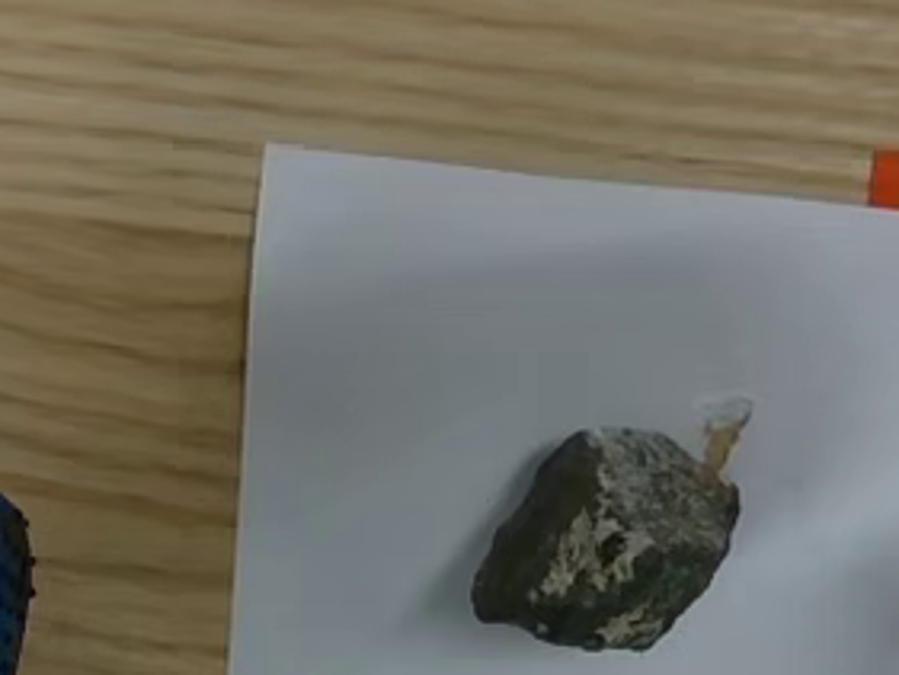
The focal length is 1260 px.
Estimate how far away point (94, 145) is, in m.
0.128
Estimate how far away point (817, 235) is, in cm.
12.7
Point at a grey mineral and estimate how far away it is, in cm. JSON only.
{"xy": [615, 539], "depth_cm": 11.5}
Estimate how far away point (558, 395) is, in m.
0.134
